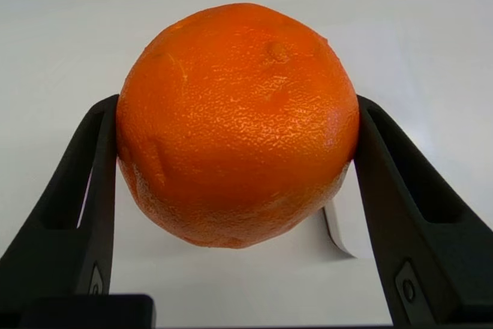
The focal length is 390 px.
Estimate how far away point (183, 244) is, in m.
0.218
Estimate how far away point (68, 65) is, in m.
0.241
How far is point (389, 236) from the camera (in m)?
0.090
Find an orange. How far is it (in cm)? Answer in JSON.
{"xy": [238, 108], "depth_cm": 8.9}
